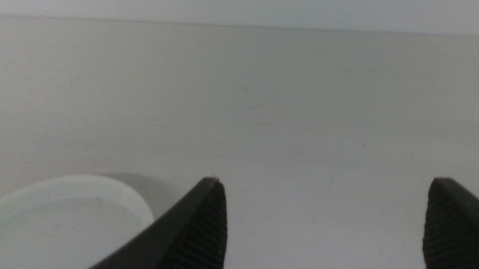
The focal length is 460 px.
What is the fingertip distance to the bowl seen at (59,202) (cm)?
40.6 cm
